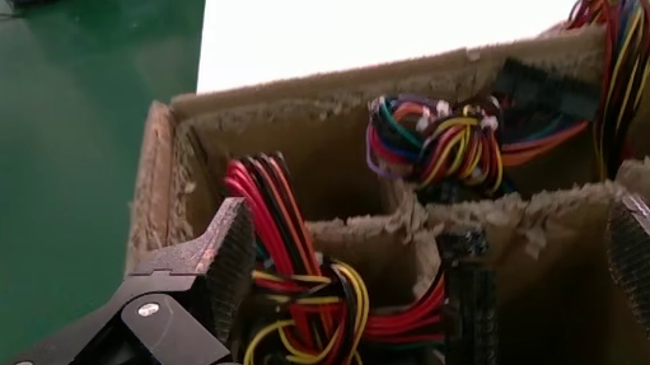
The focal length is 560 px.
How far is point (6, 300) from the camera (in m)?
1.300
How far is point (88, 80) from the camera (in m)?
1.811
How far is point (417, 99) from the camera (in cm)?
24.5
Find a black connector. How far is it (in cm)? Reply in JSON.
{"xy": [547, 92], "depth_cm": 26.1}
